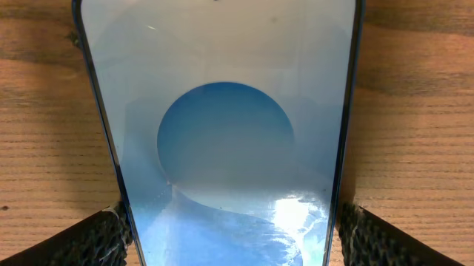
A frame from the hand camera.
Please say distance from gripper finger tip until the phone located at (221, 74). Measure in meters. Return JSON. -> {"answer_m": 0.057}
